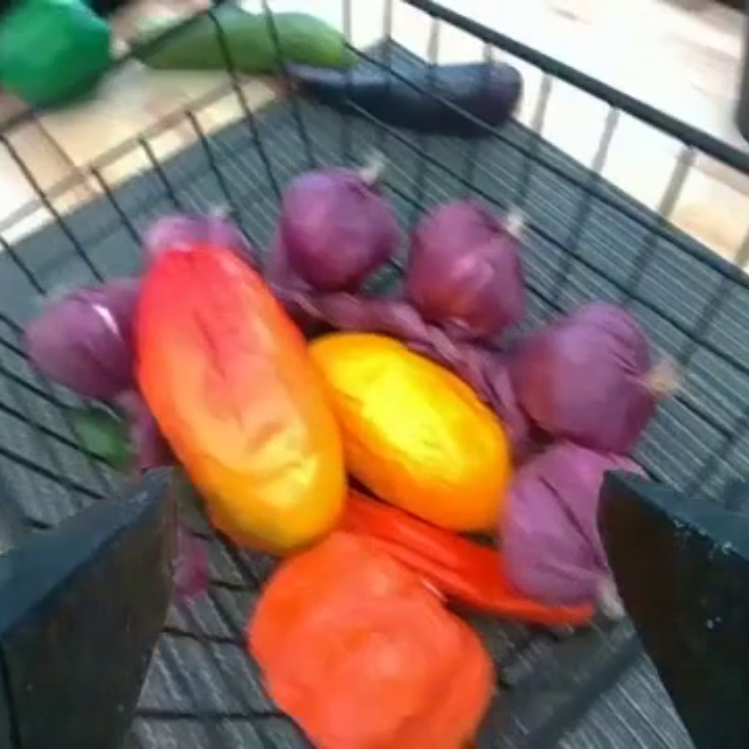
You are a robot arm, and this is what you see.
How wide is the red-yellow pepper, for grasping purposes? Report lengths in millimeters.
I'd put it at 58 millimetres.
Let me know the depth of the red-yellow pepper. Report lengths in millimeters.
The depth is 216 millimetres.
What is the distance between the yellow fruit at pixel [417, 425] and the red-yellow pepper at pixel [229, 406], measured point to point? Report lengths in millimeters.
roughly 66 millimetres
